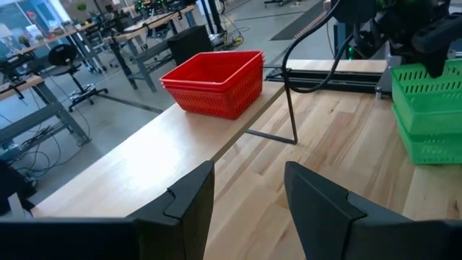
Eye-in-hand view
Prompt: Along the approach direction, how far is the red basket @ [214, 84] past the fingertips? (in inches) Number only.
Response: 10

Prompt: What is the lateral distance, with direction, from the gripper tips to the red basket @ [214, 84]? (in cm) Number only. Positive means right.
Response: -4

